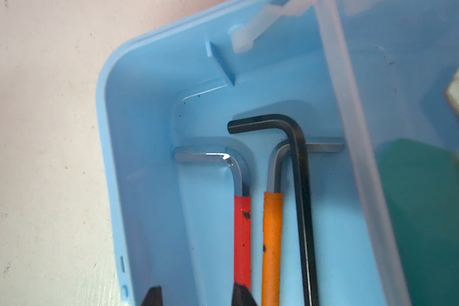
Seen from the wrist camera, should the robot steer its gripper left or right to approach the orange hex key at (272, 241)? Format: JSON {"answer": "right"}
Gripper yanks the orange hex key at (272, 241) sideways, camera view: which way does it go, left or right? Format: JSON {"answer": "left"}
